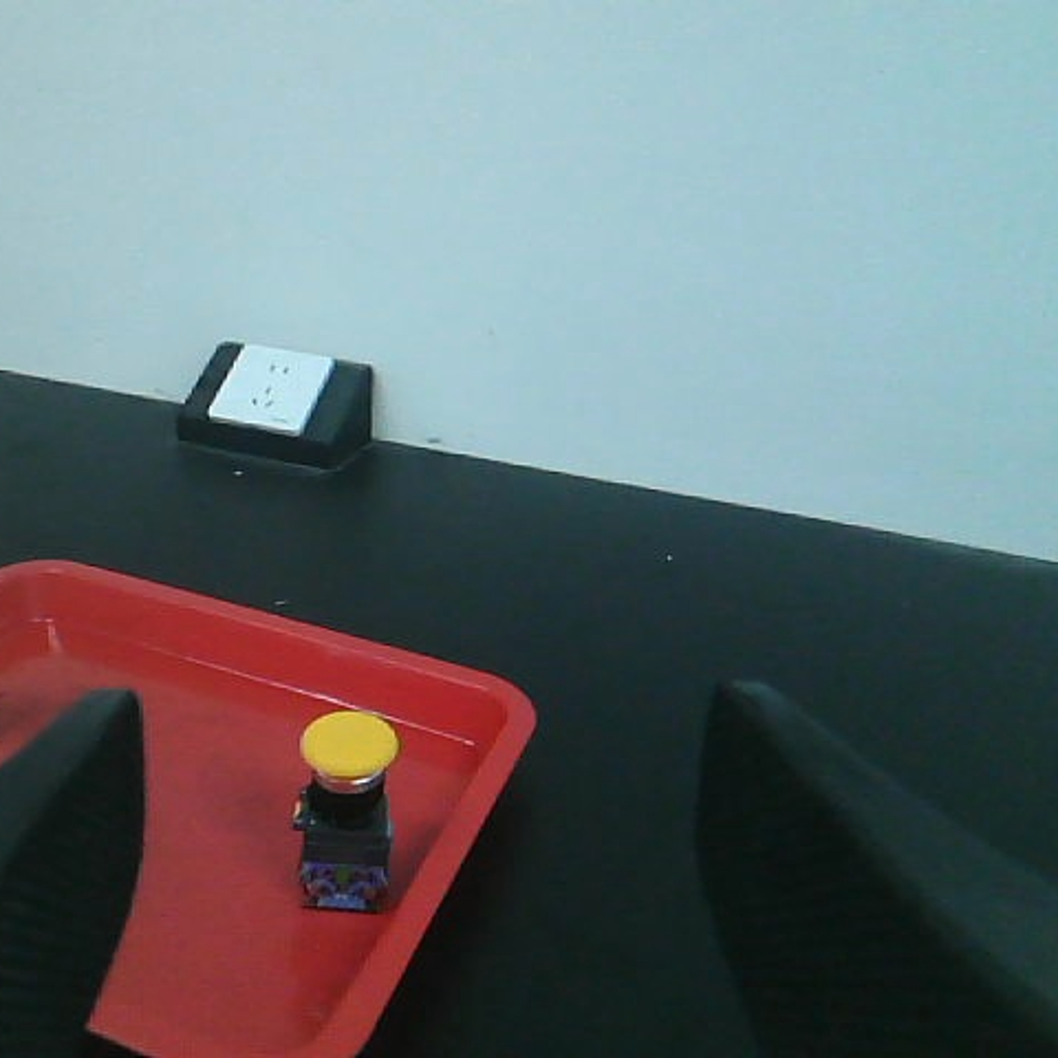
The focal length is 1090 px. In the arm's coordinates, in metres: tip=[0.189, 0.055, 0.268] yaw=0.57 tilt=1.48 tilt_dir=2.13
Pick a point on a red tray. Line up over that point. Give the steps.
Red tray: at (221, 970)
Going straight down, the gripper lands: below the image
Gap right in the image ≈ -0.055 m
Gap up in the image ≈ 0.201 m
Image right, in the arm's axes = (cos(yaw), sin(yaw)) = (cos(0.57), sin(0.57)) = (0.842, 0.540)
Image up, in the arm's axes = (-sin(yaw), cos(yaw)) = (-0.540, 0.842)
Move = gap right × image right + gap up × image up = -0.055 × (0.842, 0.540) + 0.201 × (-0.540, 0.842) = (-0.155, 0.140) m
Target = tip + move = (0.189, 0.055) + (-0.155, 0.140) = (0.034, 0.195) m
Distance to move = √((-0.155)² + 0.140²) = 0.209 m
Lined up before the move (within 0.02 m)? 0.209 ≥ 0.02, so no
